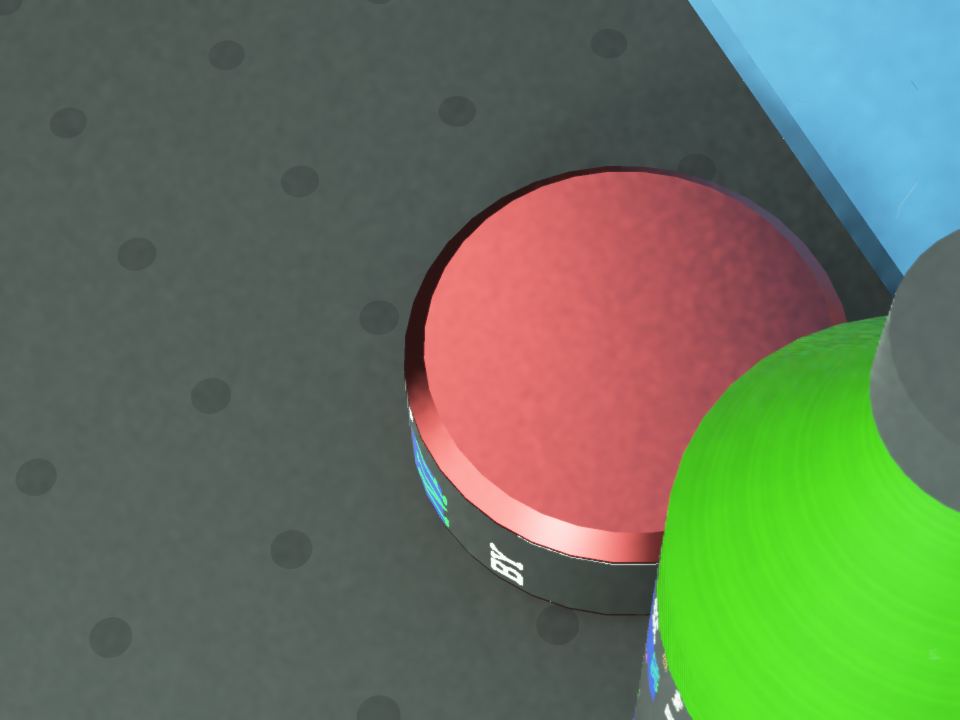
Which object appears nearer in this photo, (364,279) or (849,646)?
(849,646)

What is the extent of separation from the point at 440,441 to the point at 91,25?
0.495ft

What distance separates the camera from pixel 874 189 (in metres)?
0.415

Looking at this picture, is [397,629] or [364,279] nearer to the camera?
[397,629]

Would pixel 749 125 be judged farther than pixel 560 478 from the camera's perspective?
Yes

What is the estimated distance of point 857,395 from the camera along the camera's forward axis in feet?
0.740

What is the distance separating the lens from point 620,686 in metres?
0.376

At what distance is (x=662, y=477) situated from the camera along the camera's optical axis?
1.174 ft

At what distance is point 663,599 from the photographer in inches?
10.16

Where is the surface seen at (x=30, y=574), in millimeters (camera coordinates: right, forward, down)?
(-88, 389, 42)

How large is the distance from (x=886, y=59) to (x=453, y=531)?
144mm

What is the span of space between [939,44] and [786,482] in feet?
0.742

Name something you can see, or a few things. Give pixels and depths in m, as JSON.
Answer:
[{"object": "can", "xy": [592, 367], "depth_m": 0.369}]

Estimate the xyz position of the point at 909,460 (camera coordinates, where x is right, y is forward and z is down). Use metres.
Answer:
(0.045, 0.207, 0.010)

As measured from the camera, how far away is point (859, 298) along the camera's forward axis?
0.415 meters

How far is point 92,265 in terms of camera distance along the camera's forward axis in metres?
0.422

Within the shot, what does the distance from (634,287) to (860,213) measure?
0.064m

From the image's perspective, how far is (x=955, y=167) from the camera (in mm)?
417
